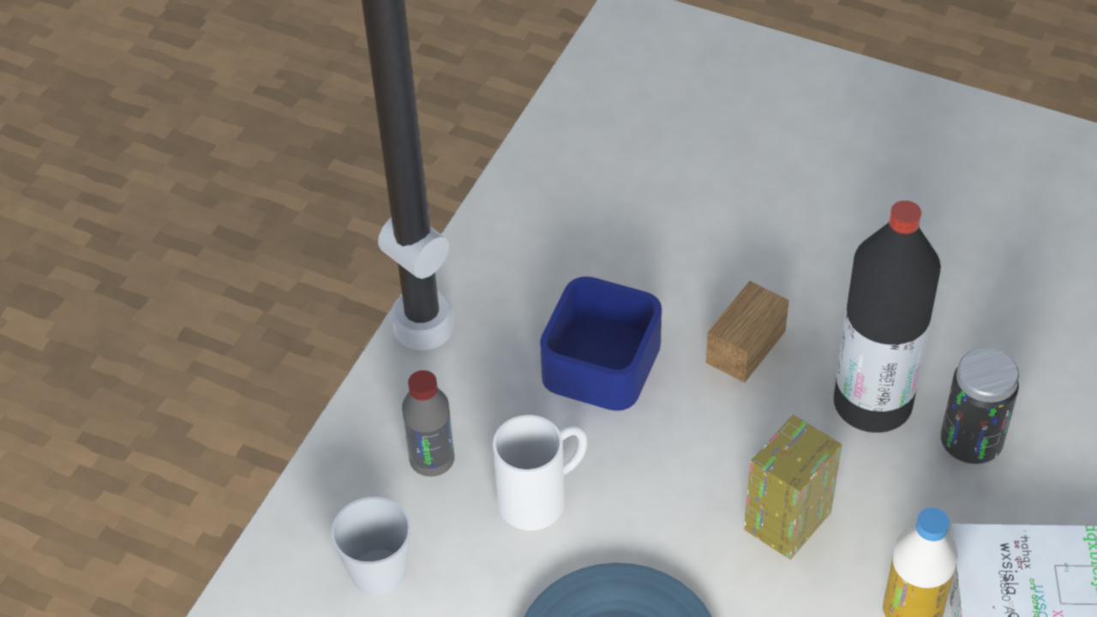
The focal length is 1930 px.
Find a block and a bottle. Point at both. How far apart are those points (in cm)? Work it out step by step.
Block: at (746, 331), depth ≈ 213.3 cm
Bottle: at (886, 323), depth ≈ 196.5 cm
Difference across the image ≈ 12.5 cm
Depth difference = 213.3 - 196.5 = 16.8 cm
Straight-line distance = sqrt(difference across the image^2 + depth difference^2) = sqrt(12.5^2 + 16.8^2) = 20.9 cm
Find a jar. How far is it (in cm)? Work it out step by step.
Position in the image: (980, 405)
Edge pixels: (947, 397), (1011, 413)
Apparent size = sqrt((1011 - 947)^2 + (413 - 397)^2) = 66 px
True size ≈ 6.7 cm
Distance from the camera = focal length * true size / apparent size = 1930 * 6.7 / 66 = 195.9 cm
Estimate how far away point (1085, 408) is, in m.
2.123
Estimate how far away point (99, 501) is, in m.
2.903
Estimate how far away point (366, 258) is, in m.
3.199
